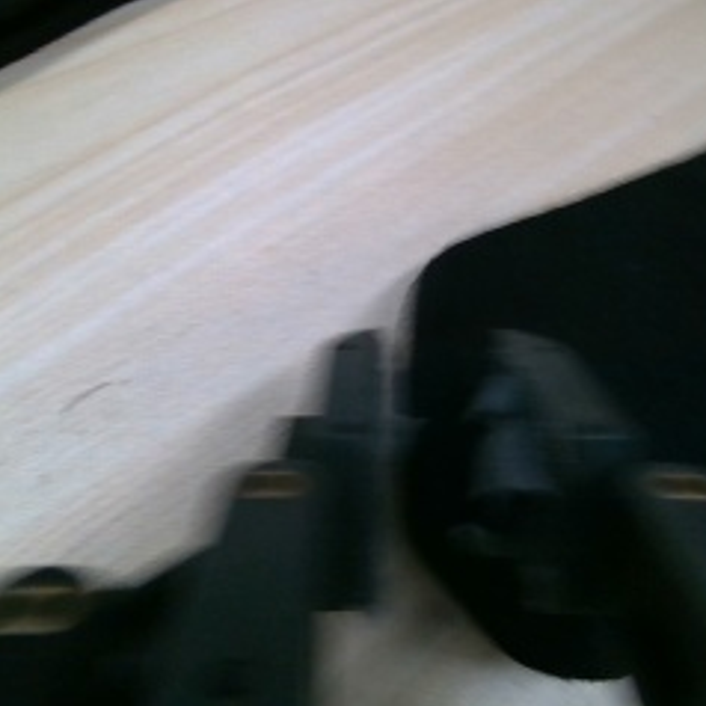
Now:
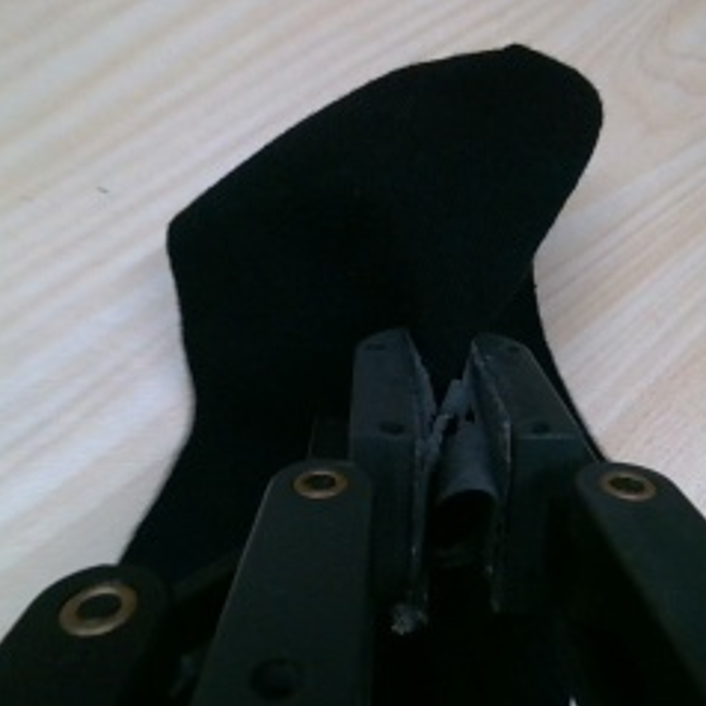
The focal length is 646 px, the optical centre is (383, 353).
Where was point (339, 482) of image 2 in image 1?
on the gripper
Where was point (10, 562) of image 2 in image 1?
[132, 43]
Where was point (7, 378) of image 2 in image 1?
out of view
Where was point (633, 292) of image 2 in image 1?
out of view
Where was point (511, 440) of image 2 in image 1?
on the gripper
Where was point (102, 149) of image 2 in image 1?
out of view
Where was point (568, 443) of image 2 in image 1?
on the gripper
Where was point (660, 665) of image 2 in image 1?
on the gripper
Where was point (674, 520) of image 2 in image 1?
on the gripper
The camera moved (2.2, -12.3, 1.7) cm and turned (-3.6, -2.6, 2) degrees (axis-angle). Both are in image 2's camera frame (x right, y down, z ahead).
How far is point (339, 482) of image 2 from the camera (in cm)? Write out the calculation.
Same point in image 1: it moves with the camera, so can't triangulate
Depth by eye ≈ 7.3 cm
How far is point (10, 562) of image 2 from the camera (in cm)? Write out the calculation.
Same point in image 1: (132, 43)
Lens distortion: small
Without the rotation = (132, 43) rotated by (3.6, 2.6, -2) degrees = (146, 6)
Disparity in y = 6 - 562 = -556 px
Pixels from centre = 6 - 353 = -347 px
Depth = (focal length · move down - pixels from centre · move ahead) / disparity = (646 · (-12.3) - (-347) · 1.7) / (-556) = (-7945.8 - (-589.9)) / (-556) = -7355.9 / (-556) = 13.2 cm
